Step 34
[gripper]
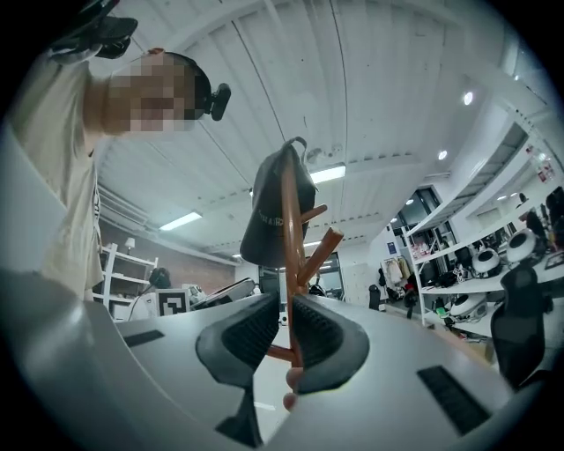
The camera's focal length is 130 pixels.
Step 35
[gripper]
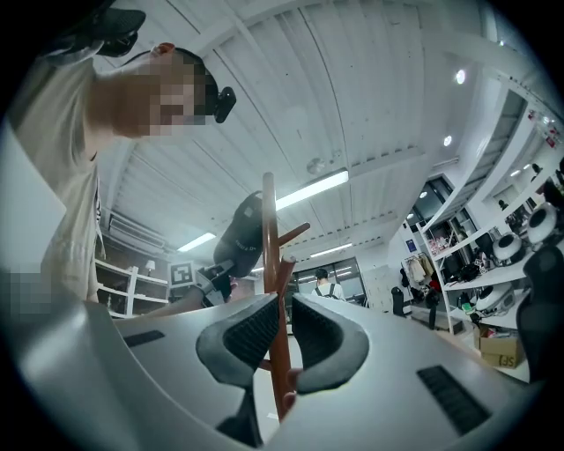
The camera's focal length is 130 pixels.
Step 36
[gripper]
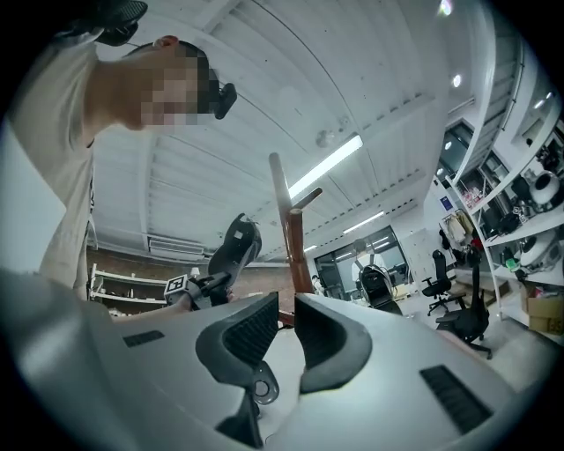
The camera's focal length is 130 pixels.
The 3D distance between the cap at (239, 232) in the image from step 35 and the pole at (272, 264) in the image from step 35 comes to 0.25 meters.
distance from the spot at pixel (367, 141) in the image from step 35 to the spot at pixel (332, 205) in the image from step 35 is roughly 1.27 meters
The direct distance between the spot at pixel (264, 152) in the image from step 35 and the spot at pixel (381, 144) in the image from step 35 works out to 1.51 meters.
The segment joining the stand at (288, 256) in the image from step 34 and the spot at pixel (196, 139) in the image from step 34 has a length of 1.75 meters.
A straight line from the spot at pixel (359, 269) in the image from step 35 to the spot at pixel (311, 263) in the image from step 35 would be 1.86 meters long.
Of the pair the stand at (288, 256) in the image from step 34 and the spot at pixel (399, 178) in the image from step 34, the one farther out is the spot at pixel (399, 178) in the image from step 34.
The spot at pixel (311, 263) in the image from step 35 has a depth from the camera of 5.23 meters.
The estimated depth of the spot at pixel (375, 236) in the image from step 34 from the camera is 4.20 meters.
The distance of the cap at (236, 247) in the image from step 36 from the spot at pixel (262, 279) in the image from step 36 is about 4.61 meters.
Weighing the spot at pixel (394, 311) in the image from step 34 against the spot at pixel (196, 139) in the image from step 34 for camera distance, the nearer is the spot at pixel (196, 139) in the image from step 34.
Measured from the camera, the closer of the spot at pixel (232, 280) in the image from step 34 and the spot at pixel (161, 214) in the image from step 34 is the spot at pixel (161, 214) in the image from step 34.
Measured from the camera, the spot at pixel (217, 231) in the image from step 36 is 2.84 meters away.
